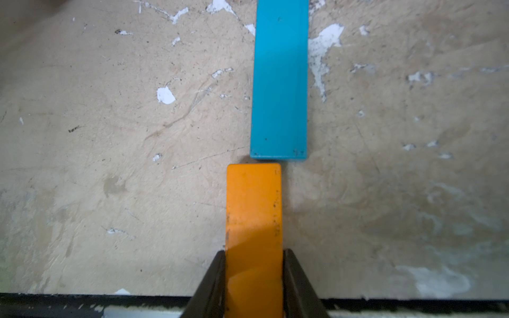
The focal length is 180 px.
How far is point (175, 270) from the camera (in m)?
0.115
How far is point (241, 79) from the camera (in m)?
0.117
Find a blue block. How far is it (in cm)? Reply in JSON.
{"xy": [280, 81], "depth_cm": 9.5}
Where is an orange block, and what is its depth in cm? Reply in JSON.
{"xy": [253, 246], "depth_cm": 8.8}
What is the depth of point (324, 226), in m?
0.096
